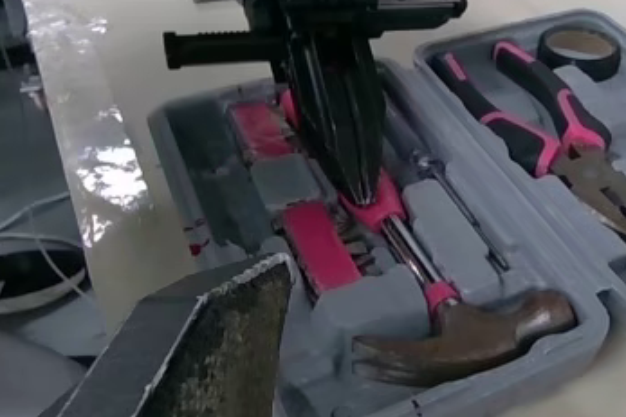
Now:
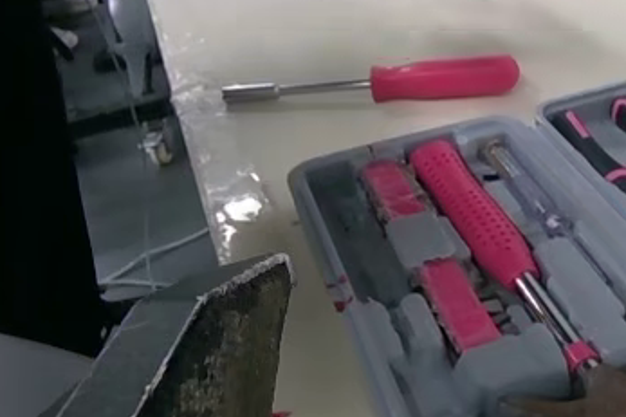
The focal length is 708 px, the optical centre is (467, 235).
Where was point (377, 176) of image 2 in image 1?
[245, 117]
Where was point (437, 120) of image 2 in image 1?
hidden
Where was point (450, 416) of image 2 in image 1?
[307, 357]
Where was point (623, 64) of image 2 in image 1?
[507, 7]
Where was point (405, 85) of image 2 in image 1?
hidden
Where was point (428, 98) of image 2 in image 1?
hidden
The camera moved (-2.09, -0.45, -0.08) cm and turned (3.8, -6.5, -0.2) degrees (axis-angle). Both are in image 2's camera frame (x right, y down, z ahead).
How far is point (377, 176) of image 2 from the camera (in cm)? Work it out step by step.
Match in image 1: (245, 117)
Lens distortion: small
Without the rotation = (245, 117) rotated by (-3.8, 6.5, 0.2) degrees = (332, 167)
Parallax in x = 332 - 377 = -45 px
Pixels from centre = 332 - 467 = -135 px
Depth = (focal length * move right - pixels from centre * move ahead) / parallax = (708 * (-2.09) - (-135) * (-0.08)) / (-45) = (-1479.72 - 10.8) / (-45) = -1490.52 / (-45) = 33.1 cm
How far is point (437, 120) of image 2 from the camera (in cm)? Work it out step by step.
Match in image 1: hidden, so can't triangulate
Estimated depth: about 40.1 cm
